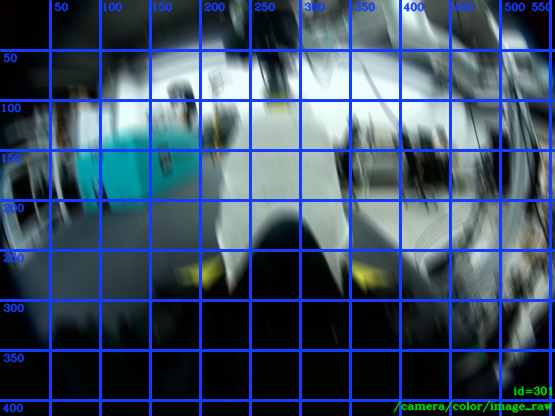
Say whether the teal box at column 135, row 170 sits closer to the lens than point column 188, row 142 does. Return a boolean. true
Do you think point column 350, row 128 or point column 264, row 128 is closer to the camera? point column 264, row 128
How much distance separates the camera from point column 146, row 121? 2.6 metres
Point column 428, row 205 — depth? 2.2 metres
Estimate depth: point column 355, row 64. 2.5 metres
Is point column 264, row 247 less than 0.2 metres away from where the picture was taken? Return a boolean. true
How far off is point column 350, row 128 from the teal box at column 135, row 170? 2.4 metres
